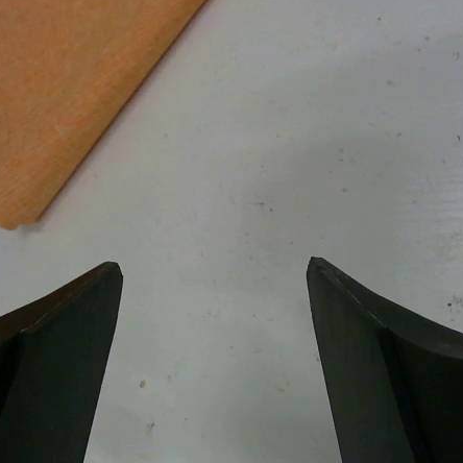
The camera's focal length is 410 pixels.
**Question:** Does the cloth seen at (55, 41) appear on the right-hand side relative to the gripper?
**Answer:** no

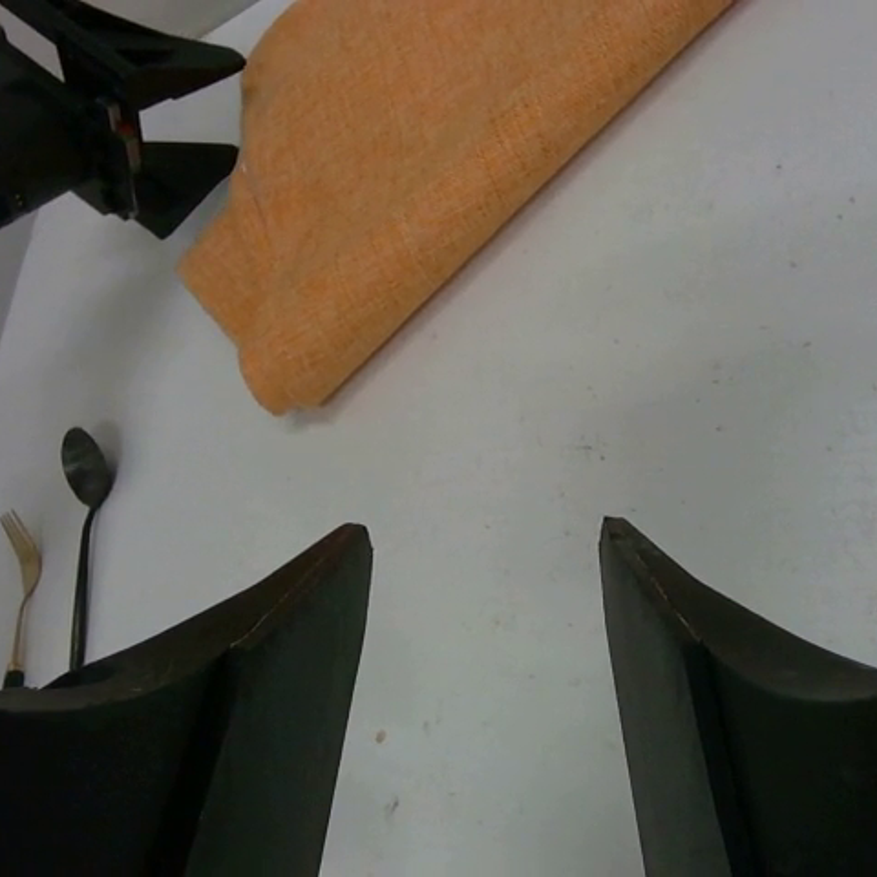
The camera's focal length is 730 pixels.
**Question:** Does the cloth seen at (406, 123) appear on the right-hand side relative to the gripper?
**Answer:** no

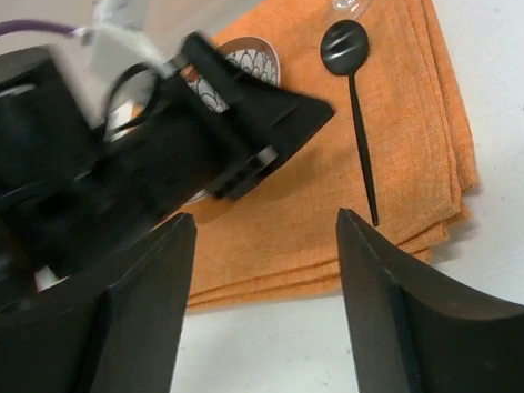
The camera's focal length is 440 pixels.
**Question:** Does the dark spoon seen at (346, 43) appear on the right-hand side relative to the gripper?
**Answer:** yes

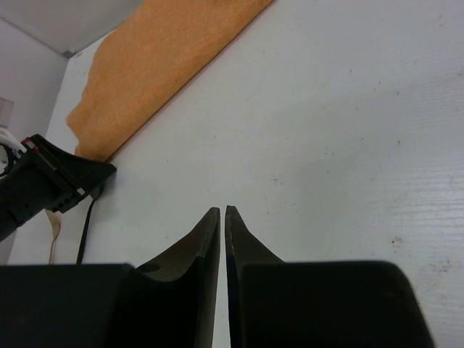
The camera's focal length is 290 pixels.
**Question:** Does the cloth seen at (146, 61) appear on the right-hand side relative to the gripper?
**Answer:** no

